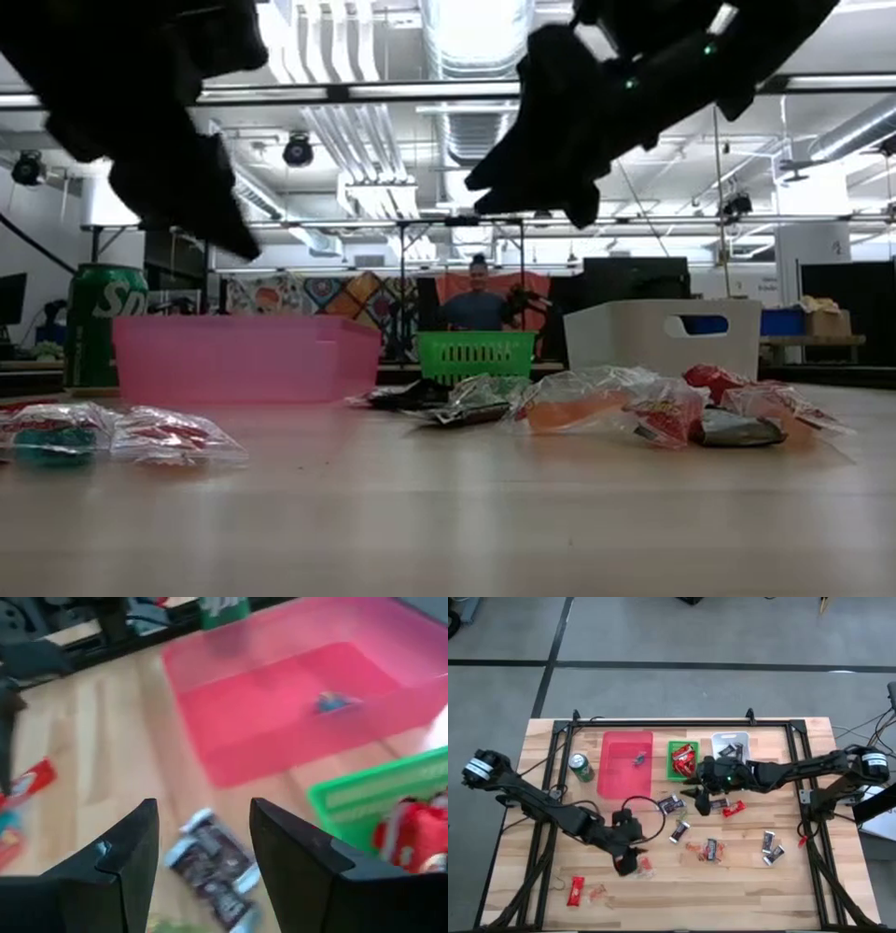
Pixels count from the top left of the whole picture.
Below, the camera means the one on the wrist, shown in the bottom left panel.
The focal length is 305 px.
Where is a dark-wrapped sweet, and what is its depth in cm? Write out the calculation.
Position in the image: (207, 859)
Opposite edges: (201, 899), (227, 875)
Size in pixels = sqrt((227 - 201)^2 + (899 - 875)^2) = 35 px
Physical size: about 2.7 cm
Distance = focal length * physical size / size in pixels = 305 * 2.7 / 35 = 23.5 cm
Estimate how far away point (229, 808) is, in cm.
28.3
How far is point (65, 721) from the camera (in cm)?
42.7
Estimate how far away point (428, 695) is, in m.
0.255
